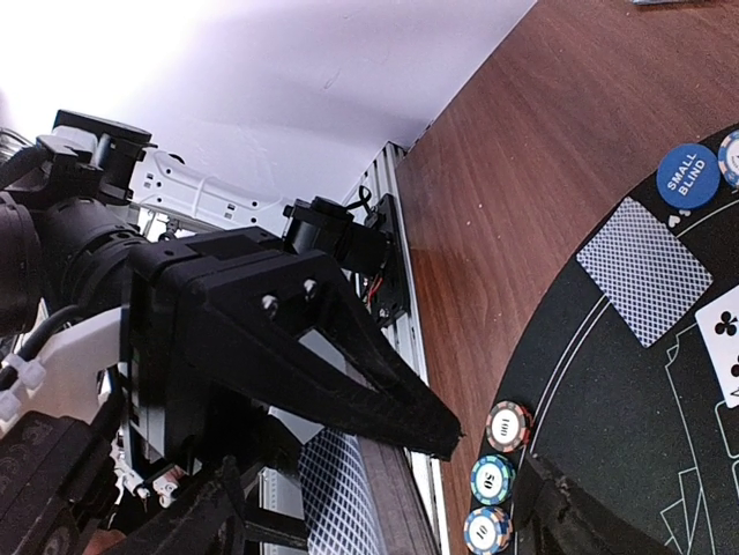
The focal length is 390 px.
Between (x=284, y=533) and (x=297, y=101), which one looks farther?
(x=297, y=101)

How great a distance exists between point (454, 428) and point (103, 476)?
0.10 metres

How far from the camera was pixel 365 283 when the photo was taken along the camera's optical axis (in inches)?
20.95

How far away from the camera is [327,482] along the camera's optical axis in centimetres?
11.9

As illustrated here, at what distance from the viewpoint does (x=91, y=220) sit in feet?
0.48

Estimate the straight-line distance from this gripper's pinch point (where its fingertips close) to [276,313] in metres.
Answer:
0.06

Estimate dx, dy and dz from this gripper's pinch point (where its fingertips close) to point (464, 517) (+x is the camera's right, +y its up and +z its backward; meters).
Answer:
(0.075, -0.153, -0.194)

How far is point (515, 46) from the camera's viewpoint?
1.304 feet

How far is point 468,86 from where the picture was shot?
46.9 cm

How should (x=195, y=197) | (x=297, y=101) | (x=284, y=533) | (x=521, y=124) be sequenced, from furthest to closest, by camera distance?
1. (x=297, y=101)
2. (x=195, y=197)
3. (x=521, y=124)
4. (x=284, y=533)

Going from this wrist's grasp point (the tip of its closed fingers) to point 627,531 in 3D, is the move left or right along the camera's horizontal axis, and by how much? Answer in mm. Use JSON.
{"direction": "right", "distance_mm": 46}

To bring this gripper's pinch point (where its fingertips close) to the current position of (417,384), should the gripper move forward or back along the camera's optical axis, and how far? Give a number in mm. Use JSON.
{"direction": "forward", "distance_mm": 20}

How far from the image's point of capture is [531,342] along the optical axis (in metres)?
0.29

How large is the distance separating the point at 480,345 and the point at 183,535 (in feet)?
1.02

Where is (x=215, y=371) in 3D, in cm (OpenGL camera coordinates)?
(-3.9, -2.4, -9.0)

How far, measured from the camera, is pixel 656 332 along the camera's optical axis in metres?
0.20

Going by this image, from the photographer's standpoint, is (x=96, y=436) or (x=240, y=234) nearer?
(x=96, y=436)

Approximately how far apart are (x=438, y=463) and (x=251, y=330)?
0.31 metres

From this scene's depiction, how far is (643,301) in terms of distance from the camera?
0.696 ft

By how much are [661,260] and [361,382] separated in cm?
21.1

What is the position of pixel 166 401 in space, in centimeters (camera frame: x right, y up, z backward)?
(-6.0, -3.7, -9.8)

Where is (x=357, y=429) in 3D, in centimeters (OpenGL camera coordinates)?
(-0.4, -3.9, -9.3)

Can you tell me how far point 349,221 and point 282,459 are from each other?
346 mm

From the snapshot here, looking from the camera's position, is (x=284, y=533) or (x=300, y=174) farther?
(x=300, y=174)

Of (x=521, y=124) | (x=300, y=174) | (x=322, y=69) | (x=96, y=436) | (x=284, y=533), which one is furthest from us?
(x=300, y=174)

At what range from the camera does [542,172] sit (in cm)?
32.5

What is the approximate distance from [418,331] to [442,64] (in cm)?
38.6
